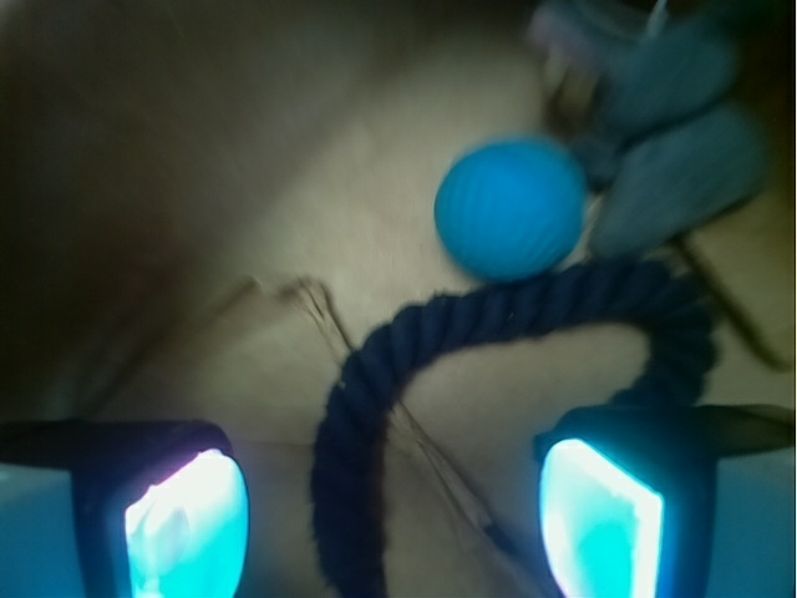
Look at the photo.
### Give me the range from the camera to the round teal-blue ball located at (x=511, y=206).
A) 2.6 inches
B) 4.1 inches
B

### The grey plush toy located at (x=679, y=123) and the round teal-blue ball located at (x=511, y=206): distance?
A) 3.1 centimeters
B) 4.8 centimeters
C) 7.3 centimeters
B

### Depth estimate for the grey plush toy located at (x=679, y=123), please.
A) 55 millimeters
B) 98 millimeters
B

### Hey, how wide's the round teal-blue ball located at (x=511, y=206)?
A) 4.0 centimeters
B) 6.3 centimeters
A

